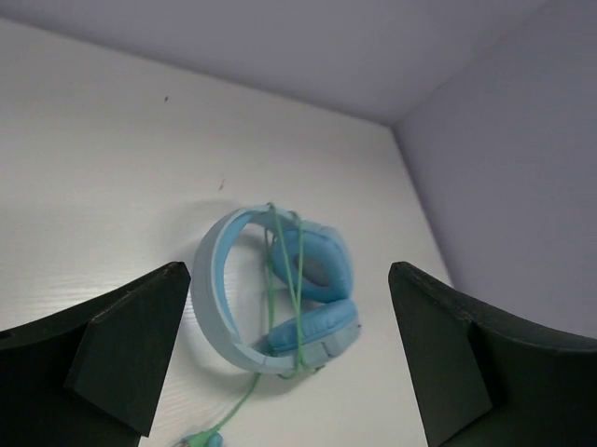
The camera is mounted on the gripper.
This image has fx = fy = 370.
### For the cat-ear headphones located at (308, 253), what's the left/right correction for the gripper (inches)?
0.6in to the right.

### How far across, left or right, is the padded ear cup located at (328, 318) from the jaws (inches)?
1.4in to the right.

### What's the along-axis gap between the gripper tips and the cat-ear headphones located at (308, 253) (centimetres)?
16.1cm.

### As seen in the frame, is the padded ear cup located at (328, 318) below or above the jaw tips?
Below.

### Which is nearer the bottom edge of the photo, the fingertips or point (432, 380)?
Point (432, 380).

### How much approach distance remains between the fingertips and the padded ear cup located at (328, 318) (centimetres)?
8.2cm.

